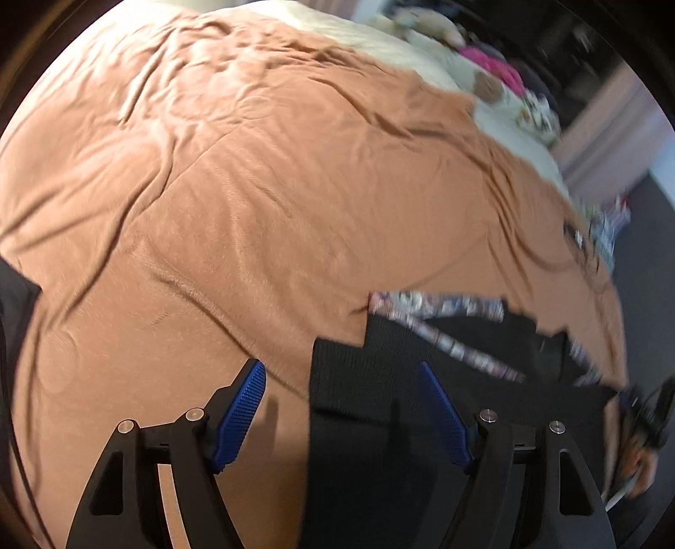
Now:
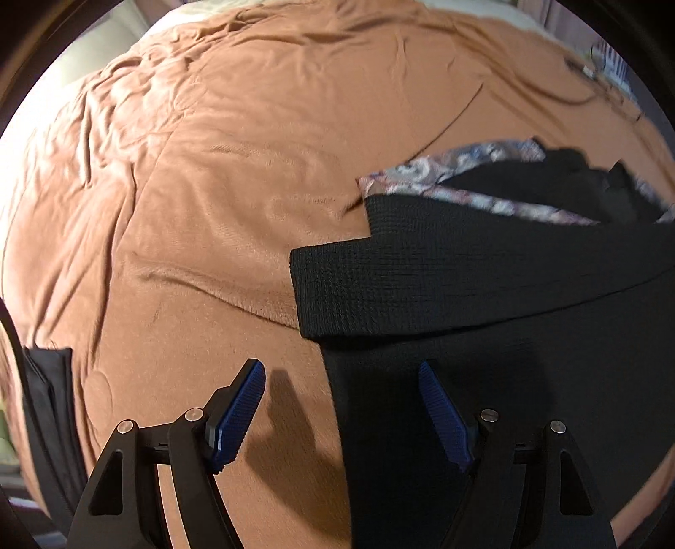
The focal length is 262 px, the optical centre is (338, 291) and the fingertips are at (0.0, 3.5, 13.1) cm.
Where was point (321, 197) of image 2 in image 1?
[337, 293]
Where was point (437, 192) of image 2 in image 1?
[420, 328]
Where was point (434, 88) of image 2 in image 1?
[450, 224]
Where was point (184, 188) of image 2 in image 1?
[221, 208]
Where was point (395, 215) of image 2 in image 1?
[388, 337]
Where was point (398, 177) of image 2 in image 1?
[399, 306]
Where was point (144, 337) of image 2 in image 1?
[138, 334]
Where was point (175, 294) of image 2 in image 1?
[186, 312]
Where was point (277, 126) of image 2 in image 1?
[321, 200]
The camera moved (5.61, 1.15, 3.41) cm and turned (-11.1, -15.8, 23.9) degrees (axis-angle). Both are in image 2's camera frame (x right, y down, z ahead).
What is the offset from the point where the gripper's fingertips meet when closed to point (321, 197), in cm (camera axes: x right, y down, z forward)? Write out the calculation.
In image 1: (337, 293)
Lens distortion: small
Corrected for the turn = (337, 293) rotated by (11.1, 15.8, -23.9) degrees = (400, 227)
Disparity in x = 400 - 321 = 79 px
Pixels from centre = 400 - 338 = 62 px
Depth = (focal length * move right - pixels from centre * move ahead) / disparity = (262 * 5.61 - 62 * 3.41) / 79 = (1469.82 - 211.42) / 79 = 1258.4 / 79 = 15.9 cm
Right of the camera ~ -1.1 cm
Down from the camera ~ -6.0 cm
Offset = (right, down, depth) - fingertips = (-1.1, -6.0, 15.9) - (0.0, 3.5, 13.1) = (-1.1, -9.5, 2.8) cm
Between the fingers? no
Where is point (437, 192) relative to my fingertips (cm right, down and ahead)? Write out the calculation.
In image 1: (420, 328)
Lens distortion: significant, but it mostly cancels in the depth
Corrected for the turn = (420, 328) rotated by (11.1, 15.8, -23.9) degrees = (506, 221)
Disparity in x = 506 - 437 = 69 px
Pixels from centre = 506 - 338 = 168 px
Depth = (focal length * move right - pixels from centre * move ahead) / disparity = (262 * 5.61 - 168 * 3.41) / 69 = (1469.82 - 572.88) / 69 = 896.94 / 69 = 13.0 cm
Right of the camera ~ 5.5 cm
Down from the camera ~ -5.5 cm
Offset = (right, down, depth) - fingertips = (5.5, -5.5, 13.0) - (0.0, 3.5, 13.1) = (5.5, -9.0, -0.1) cm
Between the fingers? no
